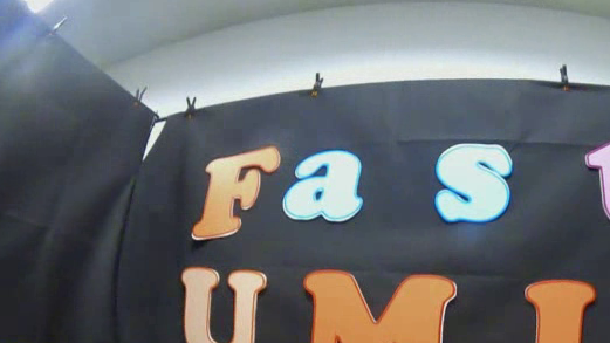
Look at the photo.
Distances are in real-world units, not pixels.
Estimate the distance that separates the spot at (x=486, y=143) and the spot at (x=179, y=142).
93.2 centimetres
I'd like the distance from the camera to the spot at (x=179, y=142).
121.2 centimetres
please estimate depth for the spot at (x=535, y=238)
60.7 centimetres
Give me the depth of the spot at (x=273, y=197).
92.1 centimetres
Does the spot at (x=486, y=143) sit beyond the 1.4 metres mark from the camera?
No
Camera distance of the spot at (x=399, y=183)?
78.9 centimetres
